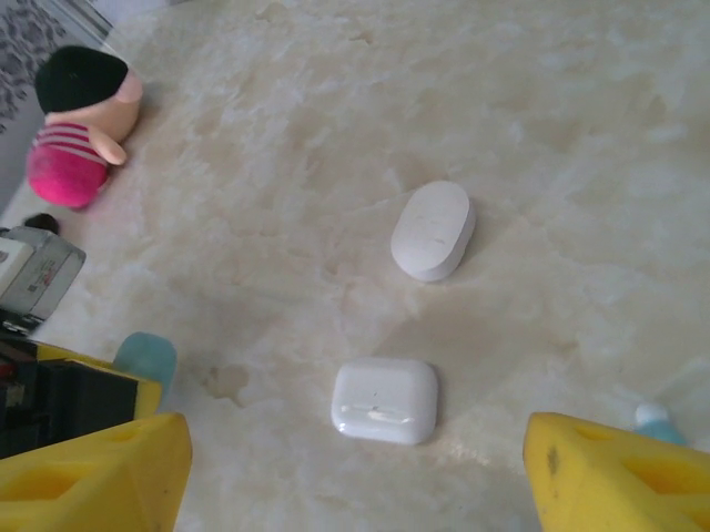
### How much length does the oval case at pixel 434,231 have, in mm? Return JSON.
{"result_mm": 60}

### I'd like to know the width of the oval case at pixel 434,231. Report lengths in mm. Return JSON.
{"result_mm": 42}

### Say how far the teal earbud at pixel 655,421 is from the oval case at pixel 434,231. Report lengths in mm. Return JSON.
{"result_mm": 136}

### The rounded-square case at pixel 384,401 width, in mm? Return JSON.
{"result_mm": 59}

